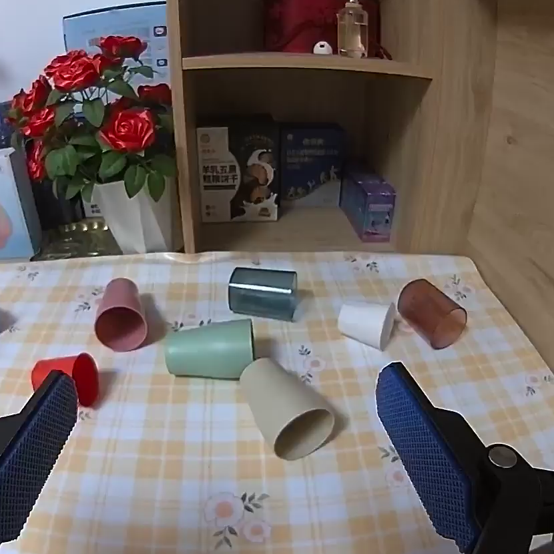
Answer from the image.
If the photo were cut vertically halfway between the red cup at (79, 366) and the beige cup at (294, 418), would the beige cup at (294, 418) be on the right or left piece? Right.
If a scanner read the photo column by column starting from the right, which would it reach first: the red cup at (79, 366) or the beige cup at (294, 418)? The beige cup.
When handing tools across in bottom-to-top image order, which of the beige cup at (294, 418) or the translucent brown cup at (424, 306) passes over last? The translucent brown cup.
